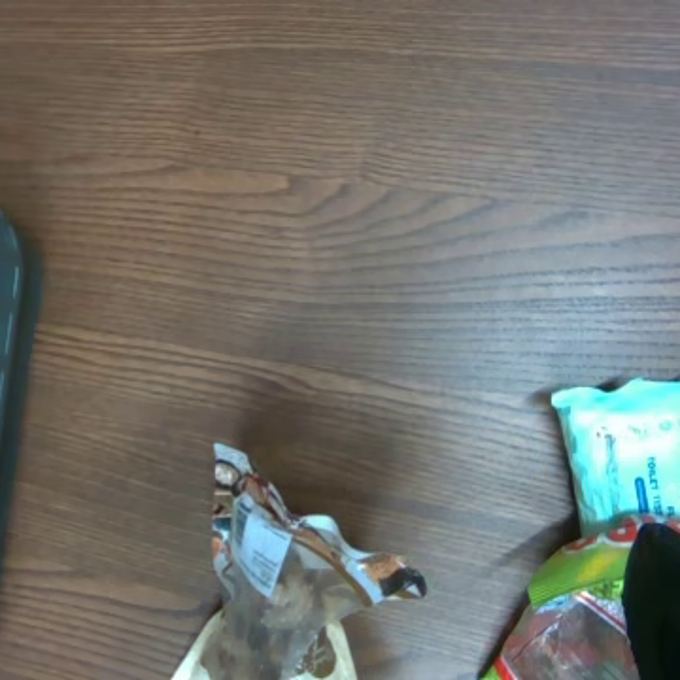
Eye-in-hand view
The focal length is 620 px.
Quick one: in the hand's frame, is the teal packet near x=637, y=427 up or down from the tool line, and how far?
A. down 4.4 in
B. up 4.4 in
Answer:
A.
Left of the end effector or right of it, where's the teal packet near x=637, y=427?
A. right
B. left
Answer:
A.
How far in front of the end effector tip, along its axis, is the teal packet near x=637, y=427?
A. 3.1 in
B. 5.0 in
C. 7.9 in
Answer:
C.
